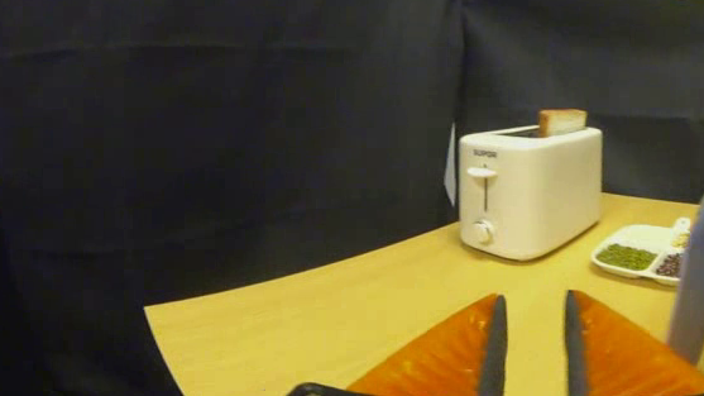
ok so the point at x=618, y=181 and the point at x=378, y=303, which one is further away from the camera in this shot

the point at x=618, y=181

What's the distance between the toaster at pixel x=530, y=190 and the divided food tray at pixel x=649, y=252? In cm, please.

~17.1 centimetres

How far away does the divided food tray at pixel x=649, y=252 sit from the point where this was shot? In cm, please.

~38.5 centimetres

